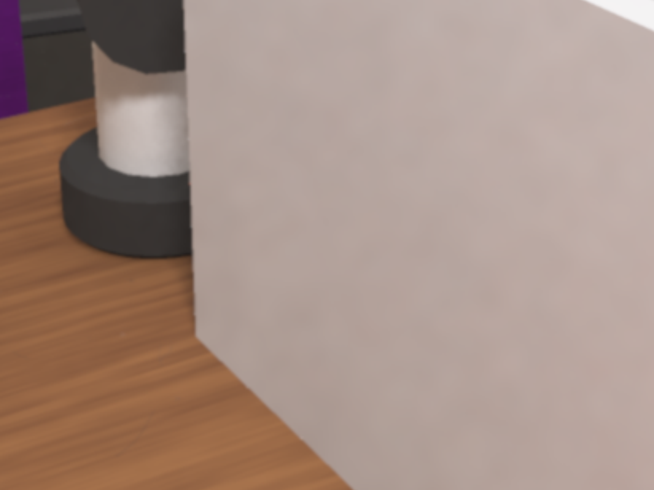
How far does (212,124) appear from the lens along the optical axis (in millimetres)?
638

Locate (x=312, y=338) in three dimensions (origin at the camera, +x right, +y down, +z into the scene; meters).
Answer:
(-0.005, 0.034, 0.610)

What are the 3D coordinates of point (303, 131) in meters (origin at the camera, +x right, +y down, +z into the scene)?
(-0.008, -0.039, 0.577)

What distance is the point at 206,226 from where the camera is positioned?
0.667 meters

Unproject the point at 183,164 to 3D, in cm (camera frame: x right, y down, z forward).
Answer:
(-6.6, -3.7, 76.3)

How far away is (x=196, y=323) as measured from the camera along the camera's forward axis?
700 millimetres

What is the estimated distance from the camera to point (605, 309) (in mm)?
455

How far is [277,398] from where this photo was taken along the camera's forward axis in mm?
649

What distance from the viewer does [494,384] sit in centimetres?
51.2

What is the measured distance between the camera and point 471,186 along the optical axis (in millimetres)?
495

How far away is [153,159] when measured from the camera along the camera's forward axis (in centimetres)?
75.7

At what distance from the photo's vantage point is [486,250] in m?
0.497
